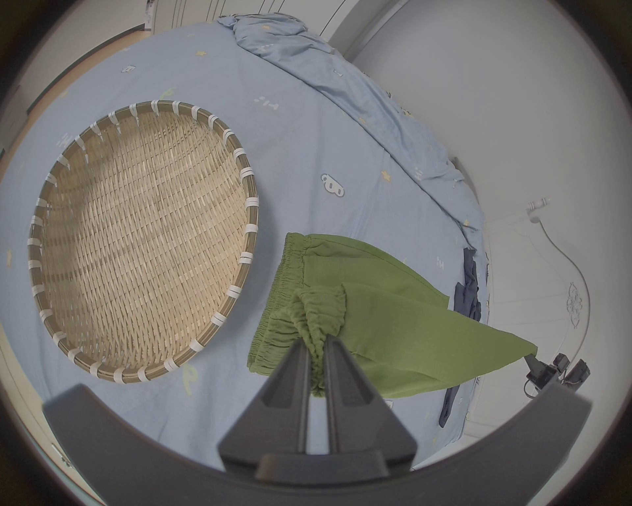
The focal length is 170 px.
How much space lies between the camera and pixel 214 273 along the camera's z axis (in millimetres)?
171

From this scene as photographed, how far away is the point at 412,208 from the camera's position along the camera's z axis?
0.426 metres

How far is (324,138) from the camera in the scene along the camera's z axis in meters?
0.319

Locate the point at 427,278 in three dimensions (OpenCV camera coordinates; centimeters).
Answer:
(29.1, 6.7, 39.3)

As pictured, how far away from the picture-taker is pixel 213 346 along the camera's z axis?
0.163 meters

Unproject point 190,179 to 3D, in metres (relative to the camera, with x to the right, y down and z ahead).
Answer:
(-0.159, -0.093, 0.174)

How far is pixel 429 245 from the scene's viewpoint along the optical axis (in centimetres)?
43.2

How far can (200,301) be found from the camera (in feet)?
0.506

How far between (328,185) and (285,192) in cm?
8.8

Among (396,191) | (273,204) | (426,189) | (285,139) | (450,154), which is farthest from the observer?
(450,154)

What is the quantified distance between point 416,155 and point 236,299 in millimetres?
619

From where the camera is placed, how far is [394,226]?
1.188 ft

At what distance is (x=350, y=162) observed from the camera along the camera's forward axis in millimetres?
338

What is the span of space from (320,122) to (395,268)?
35.5 cm

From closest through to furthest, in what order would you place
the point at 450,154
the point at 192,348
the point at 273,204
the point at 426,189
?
the point at 192,348, the point at 273,204, the point at 426,189, the point at 450,154

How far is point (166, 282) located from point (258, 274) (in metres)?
0.111

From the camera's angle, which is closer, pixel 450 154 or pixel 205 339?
pixel 205 339

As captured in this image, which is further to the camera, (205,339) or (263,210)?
(263,210)

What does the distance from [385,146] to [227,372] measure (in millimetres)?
609

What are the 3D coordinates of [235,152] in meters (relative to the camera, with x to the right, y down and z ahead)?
(-0.078, -0.098, 0.142)

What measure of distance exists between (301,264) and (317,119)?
1.088 ft

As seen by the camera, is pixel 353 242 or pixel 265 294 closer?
pixel 265 294

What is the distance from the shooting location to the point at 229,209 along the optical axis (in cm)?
18.3
